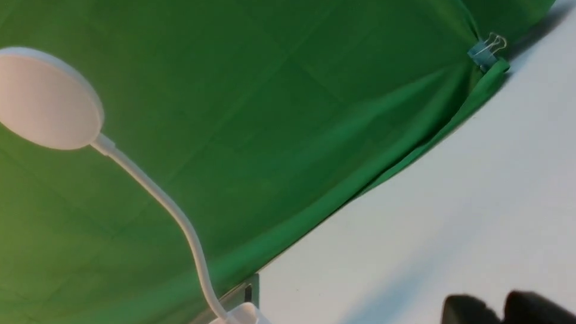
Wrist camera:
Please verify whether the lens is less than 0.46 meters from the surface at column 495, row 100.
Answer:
No.
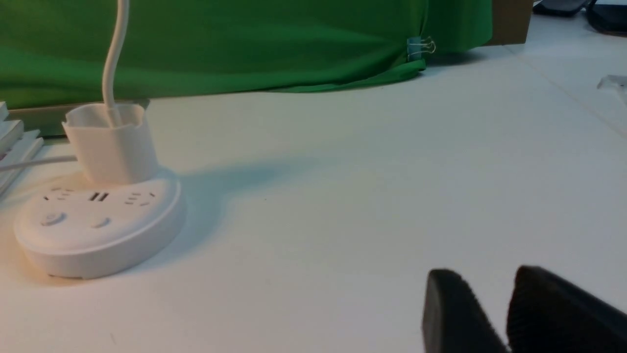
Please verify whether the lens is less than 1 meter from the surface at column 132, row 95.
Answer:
Yes.
